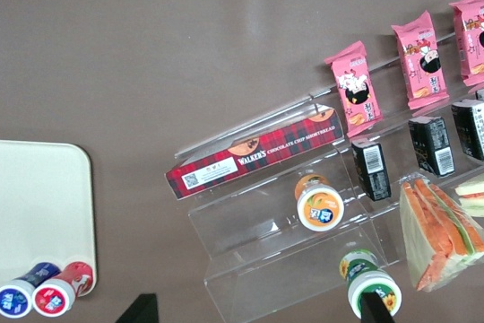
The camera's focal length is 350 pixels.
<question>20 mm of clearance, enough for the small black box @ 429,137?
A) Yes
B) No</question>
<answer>B</answer>
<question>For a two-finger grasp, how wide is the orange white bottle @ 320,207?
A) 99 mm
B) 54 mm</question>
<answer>B</answer>
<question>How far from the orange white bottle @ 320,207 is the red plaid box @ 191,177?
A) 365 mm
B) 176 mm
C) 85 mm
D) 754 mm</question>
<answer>B</answer>
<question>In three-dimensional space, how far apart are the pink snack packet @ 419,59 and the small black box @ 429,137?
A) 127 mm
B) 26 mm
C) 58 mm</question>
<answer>A</answer>
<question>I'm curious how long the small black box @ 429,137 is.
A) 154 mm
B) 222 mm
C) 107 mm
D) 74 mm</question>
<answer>D</answer>
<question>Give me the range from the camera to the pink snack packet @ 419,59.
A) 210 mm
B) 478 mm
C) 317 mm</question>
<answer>B</answer>
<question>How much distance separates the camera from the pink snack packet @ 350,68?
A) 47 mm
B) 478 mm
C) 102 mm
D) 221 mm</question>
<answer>B</answer>
